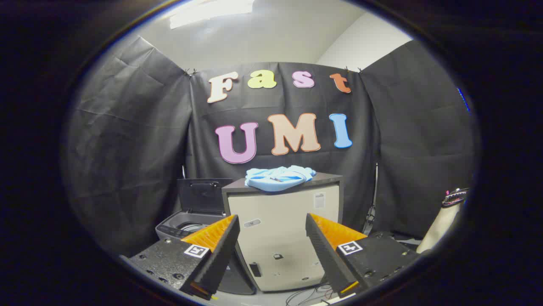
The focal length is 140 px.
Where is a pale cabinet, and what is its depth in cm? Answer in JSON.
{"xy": [282, 237], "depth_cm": 36.9}
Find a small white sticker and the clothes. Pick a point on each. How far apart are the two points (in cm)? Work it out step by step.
Small white sticker: at (319, 201), depth ≈ 38.6 cm
Clothes: at (278, 178), depth ≈ 38.3 cm
Difference in the image plane ≈ 14.9 cm
Depth difference = 38.6 - 38.3 = 0.3 cm
Straight-line distance = √(difference in the image plane² + depth difference²) = √(14.9² + 0.3²) = 14.9 cm
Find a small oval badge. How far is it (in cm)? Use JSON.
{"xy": [252, 222], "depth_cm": 36.5}
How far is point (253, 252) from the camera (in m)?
0.358
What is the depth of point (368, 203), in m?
0.948
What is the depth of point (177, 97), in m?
0.763
